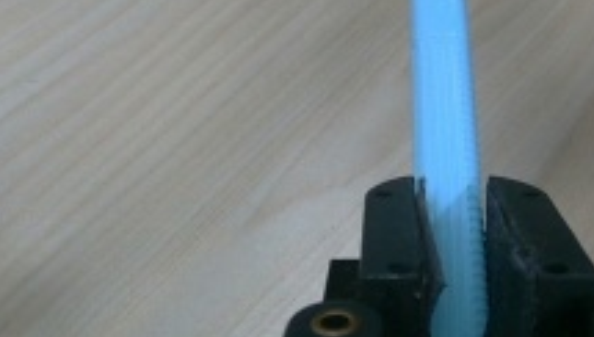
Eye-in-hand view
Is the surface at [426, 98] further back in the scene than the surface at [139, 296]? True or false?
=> false
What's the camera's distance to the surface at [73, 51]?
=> about 0.254 meters
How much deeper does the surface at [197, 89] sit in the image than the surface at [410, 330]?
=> about 0.169 meters
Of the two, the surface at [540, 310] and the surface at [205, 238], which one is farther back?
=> the surface at [205, 238]
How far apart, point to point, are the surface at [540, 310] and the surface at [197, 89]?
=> about 0.190 meters
